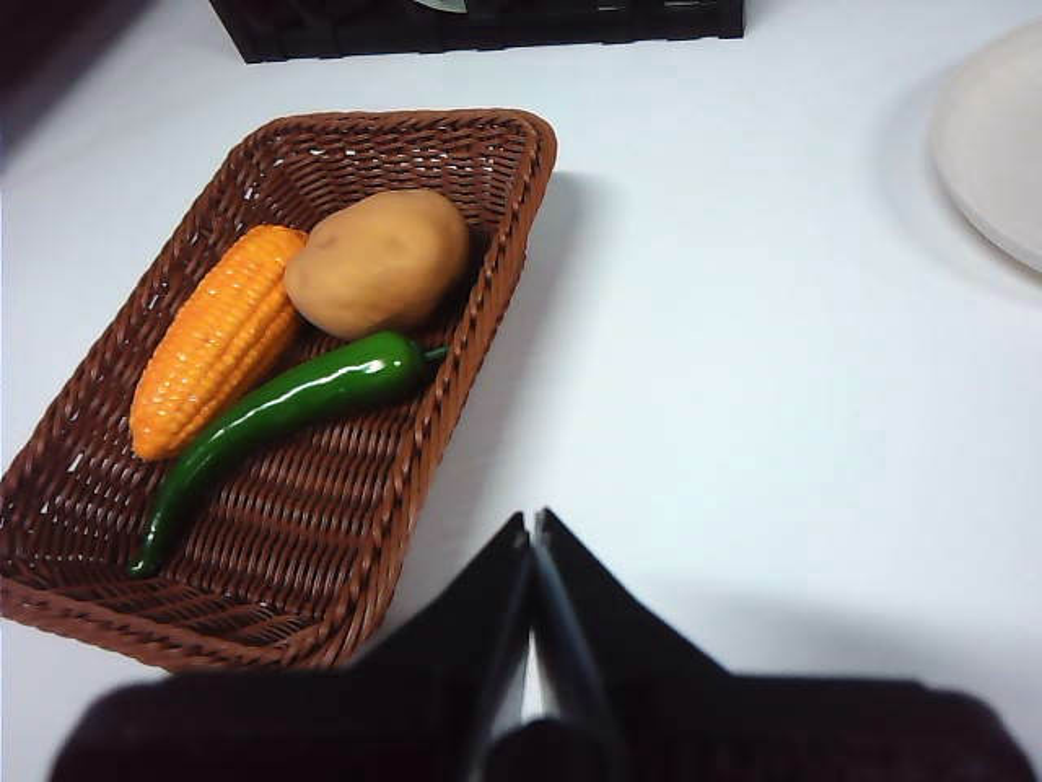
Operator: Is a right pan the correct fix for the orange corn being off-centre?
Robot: no
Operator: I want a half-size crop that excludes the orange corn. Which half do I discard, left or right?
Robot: left
